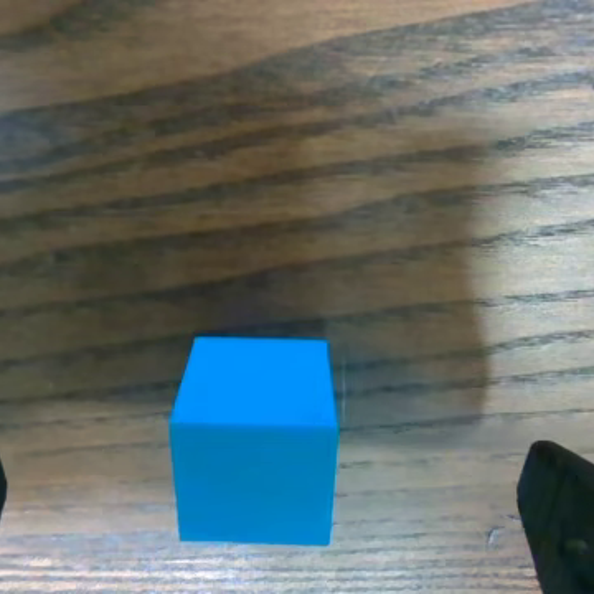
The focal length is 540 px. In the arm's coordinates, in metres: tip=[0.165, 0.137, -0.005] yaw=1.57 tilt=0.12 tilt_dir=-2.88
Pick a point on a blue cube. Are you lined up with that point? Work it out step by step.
Blue cube: at (254, 414)
Spot straight below the gripper: (259, 468)
Error right in the image ≈ -0.001 m
Error up in the image ≈ 0.018 m
Image right, in the arm's axes = (cos(yaw), sin(yaw)) = (cos(1.57), sin(1.57)) = (0.001, 1.000)
Image up, in the arm's axes = (-sin(yaw), cos(yaw)) = (-1.000, 0.001)
Move = error right × image right + error up × image up = -0.001 × (0.001, 1.000) + 0.018 × (-1.000, 0.001) = (-0.018, -0.001) m
New position = tip + move = (0.165, 0.137) + (-0.018, -0.001) = (0.147, 0.136) m
Length of the move = √((-0.018)² + (-0.001)²) = 0.018 m
Lined up (within 0.02 m)? 0.018 < 0.02, so yes
